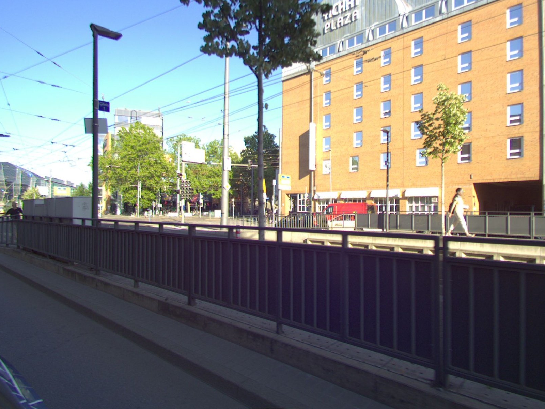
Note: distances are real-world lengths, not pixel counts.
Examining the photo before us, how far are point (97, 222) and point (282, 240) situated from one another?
34.1 feet

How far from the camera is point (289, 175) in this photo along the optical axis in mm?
46246

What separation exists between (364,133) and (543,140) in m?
16.3

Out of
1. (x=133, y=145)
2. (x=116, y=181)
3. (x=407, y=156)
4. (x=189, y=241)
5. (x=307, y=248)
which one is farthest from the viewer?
(x=116, y=181)

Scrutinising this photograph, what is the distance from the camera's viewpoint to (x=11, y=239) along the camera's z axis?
33.7 feet

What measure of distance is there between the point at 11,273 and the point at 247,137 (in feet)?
235

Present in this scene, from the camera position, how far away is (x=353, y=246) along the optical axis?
13074mm

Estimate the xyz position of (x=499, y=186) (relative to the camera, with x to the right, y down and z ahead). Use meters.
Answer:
(24.19, -1.81, 35.73)

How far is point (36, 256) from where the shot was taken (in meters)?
8.33

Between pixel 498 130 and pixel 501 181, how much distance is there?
14.2 ft

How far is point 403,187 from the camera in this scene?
35.1 metres

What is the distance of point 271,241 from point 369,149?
1006 inches

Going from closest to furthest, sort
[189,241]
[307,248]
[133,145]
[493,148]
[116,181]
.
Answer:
1. [307,248]
2. [189,241]
3. [493,148]
4. [133,145]
5. [116,181]

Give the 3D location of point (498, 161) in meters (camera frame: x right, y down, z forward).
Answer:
(19.65, -3.67, 29.22)

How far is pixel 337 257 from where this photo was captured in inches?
399

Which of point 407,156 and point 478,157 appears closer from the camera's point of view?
point 478,157

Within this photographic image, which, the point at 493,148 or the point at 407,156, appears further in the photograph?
the point at 407,156

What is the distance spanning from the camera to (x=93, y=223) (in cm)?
655

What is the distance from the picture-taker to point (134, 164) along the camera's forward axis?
72.9 metres

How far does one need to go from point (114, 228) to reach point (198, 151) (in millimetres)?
23871

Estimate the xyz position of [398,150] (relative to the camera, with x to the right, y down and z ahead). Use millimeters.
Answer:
(13246, -5479, 35539)

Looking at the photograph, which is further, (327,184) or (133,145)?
(133,145)

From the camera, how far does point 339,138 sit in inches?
1599
